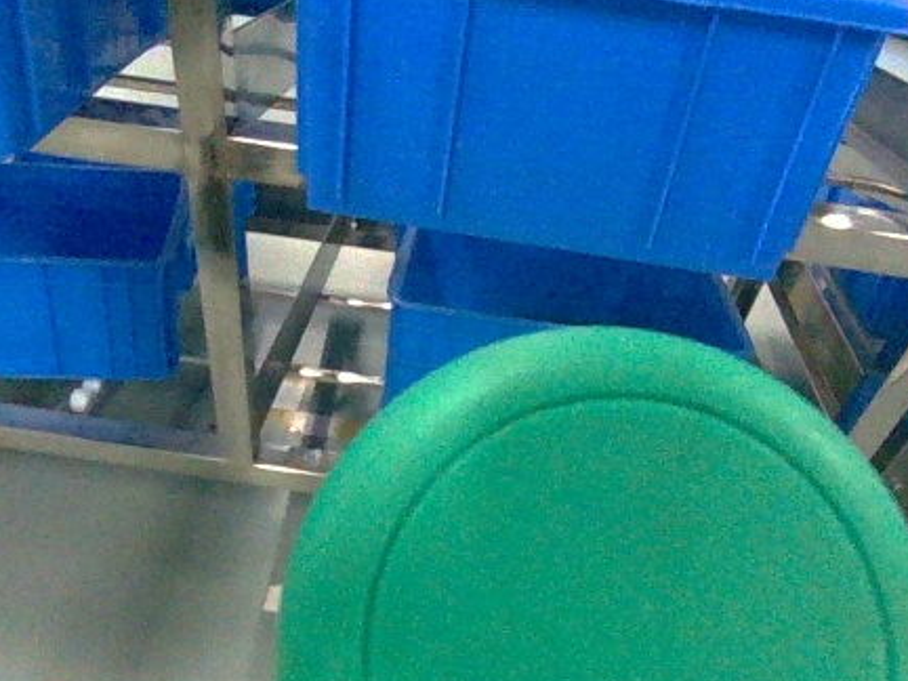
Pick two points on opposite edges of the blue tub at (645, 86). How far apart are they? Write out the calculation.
Actual size: about 32.6 cm
Edges: (298, 34), (847, 117)
Apparent size = sqrt((847 - 298)^2 + (117 - 34)^2) = 555 px
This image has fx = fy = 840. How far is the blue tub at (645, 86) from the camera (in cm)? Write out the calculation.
Distance from the camera = focal length * actual size / apparent size = 840 * 32.6 / 555 = 49.3 cm
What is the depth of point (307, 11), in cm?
48.3
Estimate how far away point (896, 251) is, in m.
0.70
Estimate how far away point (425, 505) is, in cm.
6.6
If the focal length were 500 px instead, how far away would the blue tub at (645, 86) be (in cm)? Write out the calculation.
Distance from the camera = focal length * actual size / apparent size = 500 * 32.6 / 555 = 29.4 cm
